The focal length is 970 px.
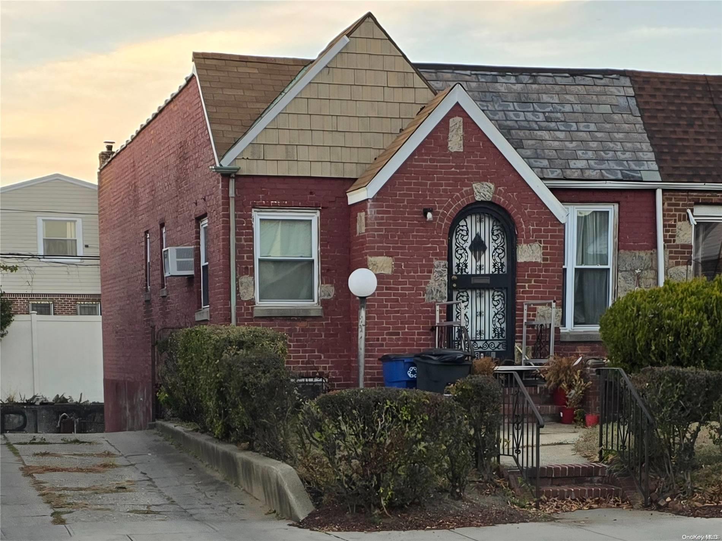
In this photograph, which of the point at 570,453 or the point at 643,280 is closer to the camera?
the point at 570,453

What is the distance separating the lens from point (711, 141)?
53.7 ft

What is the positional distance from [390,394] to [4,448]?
7407mm

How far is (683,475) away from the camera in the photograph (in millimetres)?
9305

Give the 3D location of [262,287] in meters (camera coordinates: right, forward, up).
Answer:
(-1.50, 14.80, -0.26)

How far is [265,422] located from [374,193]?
15.9ft

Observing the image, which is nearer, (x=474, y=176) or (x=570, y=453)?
(x=570, y=453)

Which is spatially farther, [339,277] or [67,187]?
[67,187]

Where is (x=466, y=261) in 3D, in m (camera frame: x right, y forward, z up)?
(1.59, 14.66, 0.14)

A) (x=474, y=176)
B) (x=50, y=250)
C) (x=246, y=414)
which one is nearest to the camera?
(x=246, y=414)

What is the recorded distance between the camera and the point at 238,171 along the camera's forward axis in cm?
1445

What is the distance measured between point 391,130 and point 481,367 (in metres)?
4.29

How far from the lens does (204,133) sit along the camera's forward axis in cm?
1537

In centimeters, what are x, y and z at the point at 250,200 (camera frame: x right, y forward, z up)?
(-166, 1462, 105)

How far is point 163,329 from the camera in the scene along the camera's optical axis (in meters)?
17.1

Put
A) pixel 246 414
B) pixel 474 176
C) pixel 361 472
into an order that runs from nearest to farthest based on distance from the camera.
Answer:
pixel 361 472 → pixel 246 414 → pixel 474 176

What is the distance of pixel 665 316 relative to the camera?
11.7 meters

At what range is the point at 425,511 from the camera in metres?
8.63

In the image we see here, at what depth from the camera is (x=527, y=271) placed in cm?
1456

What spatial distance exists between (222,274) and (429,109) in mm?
3962

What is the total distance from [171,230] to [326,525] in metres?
10.1

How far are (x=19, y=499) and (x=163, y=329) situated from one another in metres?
7.38

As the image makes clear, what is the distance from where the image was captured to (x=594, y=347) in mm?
15414
